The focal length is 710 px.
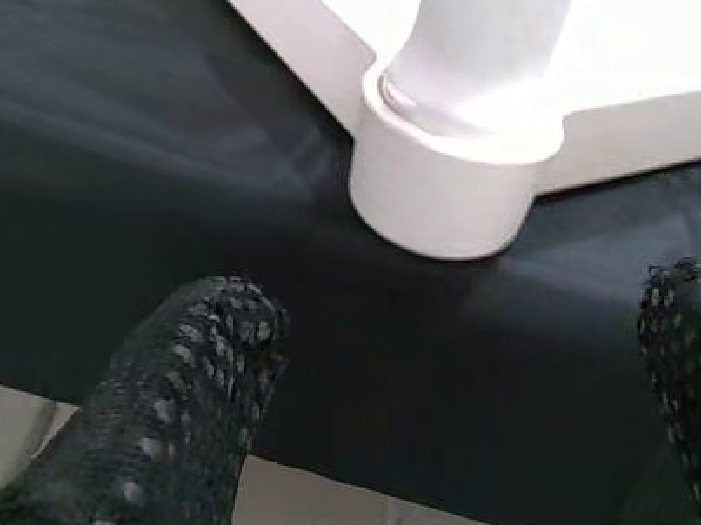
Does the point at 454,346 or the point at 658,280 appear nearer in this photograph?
the point at 658,280

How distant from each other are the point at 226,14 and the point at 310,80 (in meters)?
0.06

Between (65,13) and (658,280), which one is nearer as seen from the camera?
(658,280)

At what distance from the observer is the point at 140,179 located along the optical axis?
0.18 m

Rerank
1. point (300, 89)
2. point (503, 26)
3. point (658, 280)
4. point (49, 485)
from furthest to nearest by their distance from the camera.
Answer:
point (300, 89) → point (503, 26) → point (658, 280) → point (49, 485)

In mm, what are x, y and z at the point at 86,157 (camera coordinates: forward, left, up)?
(183, 67, 27)

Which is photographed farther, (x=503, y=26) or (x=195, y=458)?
(x=503, y=26)

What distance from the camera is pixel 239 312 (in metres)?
0.09

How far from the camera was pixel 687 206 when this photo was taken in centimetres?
21.0

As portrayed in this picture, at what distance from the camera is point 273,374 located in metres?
0.10

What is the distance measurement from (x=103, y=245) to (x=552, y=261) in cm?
11.8

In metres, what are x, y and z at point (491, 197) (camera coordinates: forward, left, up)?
(0.158, -0.032, 0.015)

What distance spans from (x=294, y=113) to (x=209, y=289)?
127 millimetres

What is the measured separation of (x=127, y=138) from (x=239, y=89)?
4.1 centimetres

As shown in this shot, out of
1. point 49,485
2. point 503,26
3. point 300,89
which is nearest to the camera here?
point 49,485

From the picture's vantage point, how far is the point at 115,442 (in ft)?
0.21

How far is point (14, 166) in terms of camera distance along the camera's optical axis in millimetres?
185

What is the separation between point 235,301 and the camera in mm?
90

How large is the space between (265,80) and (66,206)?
2.77 inches

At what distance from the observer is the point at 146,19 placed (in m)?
0.24

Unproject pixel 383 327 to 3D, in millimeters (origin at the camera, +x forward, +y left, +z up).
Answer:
(185, -9, -17)

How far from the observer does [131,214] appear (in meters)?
0.18

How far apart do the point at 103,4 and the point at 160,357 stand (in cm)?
20.1
